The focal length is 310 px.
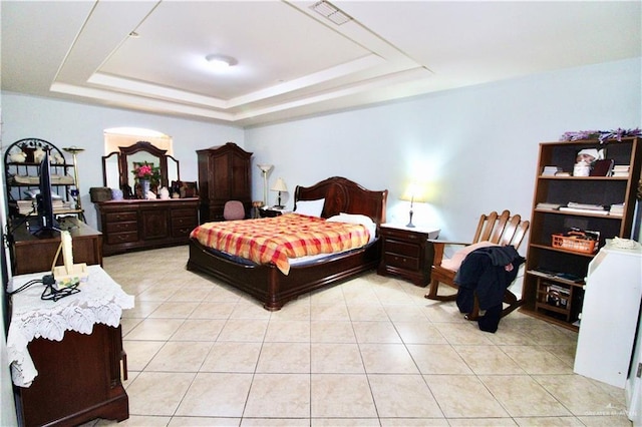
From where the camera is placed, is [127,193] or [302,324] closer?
[302,324]

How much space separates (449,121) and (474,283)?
2.24m

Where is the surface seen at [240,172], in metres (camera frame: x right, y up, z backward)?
(-1.76, 0.89, -6.69)

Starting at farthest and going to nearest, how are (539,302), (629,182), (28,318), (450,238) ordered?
(450,238) → (539,302) → (629,182) → (28,318)

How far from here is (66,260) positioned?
6.04ft

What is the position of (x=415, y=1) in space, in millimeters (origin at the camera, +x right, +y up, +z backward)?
(639, 1431, -2068)

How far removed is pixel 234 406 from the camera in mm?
1900

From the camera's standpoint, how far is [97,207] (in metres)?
5.25

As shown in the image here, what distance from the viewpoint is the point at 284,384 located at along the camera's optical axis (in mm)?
2102

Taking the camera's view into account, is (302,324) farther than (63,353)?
Yes

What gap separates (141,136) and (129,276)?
2897 millimetres

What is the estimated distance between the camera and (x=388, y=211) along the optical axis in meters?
4.77

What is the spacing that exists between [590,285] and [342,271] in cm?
247

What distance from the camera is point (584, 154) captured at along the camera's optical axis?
2.88m

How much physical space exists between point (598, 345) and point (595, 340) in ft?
0.12

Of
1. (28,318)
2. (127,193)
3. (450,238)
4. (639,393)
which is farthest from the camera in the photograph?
(127,193)

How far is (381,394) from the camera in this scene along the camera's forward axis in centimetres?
202

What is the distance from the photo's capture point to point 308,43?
10.3 feet

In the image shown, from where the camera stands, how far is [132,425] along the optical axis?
1752 mm

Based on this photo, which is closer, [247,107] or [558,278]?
[558,278]

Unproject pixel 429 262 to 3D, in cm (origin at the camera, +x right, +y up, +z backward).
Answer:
(143, -64, -404)

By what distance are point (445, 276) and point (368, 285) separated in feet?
3.48

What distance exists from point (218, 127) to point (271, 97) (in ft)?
7.63
